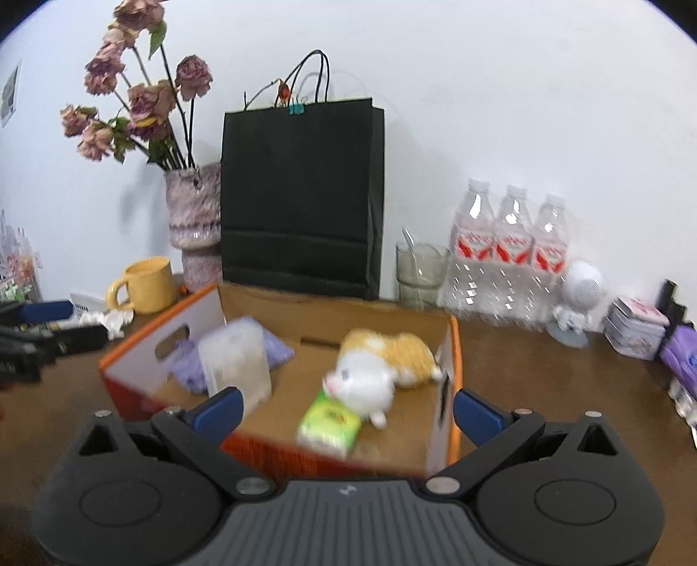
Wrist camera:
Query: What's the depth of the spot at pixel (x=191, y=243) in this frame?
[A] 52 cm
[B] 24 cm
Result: [A] 52 cm
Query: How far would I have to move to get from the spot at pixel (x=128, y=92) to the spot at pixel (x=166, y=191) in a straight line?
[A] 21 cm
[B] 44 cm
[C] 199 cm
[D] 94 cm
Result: [A] 21 cm
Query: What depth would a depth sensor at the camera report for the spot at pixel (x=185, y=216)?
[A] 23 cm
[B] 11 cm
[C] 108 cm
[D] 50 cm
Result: [D] 50 cm
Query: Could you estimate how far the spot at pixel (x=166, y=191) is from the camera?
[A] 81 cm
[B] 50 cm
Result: [B] 50 cm
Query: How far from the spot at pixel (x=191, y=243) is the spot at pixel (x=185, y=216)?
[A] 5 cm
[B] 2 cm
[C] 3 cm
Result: [A] 5 cm
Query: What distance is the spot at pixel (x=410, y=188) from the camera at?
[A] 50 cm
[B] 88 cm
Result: [A] 50 cm
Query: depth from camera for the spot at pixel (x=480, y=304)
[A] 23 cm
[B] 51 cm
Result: [B] 51 cm
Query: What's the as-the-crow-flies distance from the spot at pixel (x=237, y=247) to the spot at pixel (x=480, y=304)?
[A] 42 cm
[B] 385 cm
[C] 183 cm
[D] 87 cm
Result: [A] 42 cm
